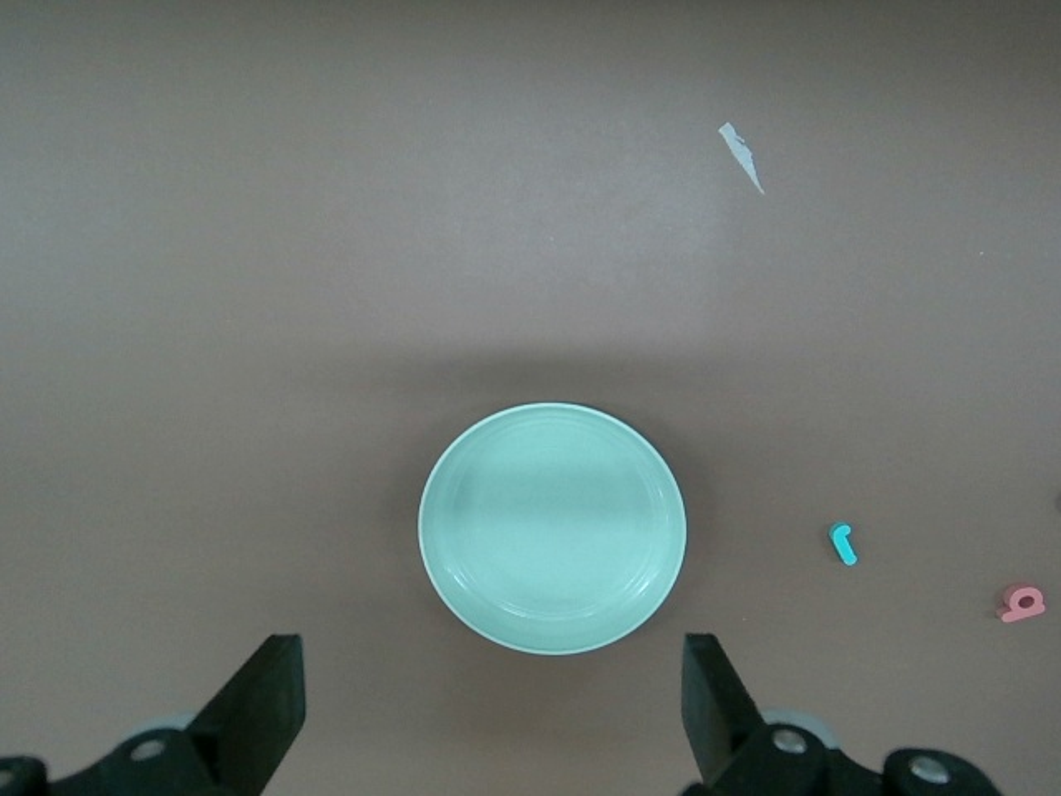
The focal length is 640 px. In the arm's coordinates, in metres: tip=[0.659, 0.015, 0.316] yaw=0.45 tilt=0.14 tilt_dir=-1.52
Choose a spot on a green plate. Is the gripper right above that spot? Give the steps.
Green plate: pixel (554, 513)
Where the gripper would land: (545, 393)
Offset right in the image ≈ 0.005 m
Offset up in the image ≈ -0.093 m
Image right, in the arm's axes = (cos(yaw), sin(yaw)) = (cos(0.45), sin(0.45)) = (0.900, 0.435)
Image up, in the arm's axes = (-sin(yaw), cos(yaw)) = (-0.435, 0.900)
Move = offset right × image right + offset up × image up = 0.005 × (0.900, 0.435) + (-0.093) × (-0.435, 0.900) = (0.045, -0.082) m
New position = tip + move = (0.659, 0.015) + (0.045, -0.082) = (0.704, -0.067) m
Length of the move = √(0.045² + (-0.082)²) = 0.094 m
Lined up (within 0.02 m)? 0.094 ≥ 0.02, so no
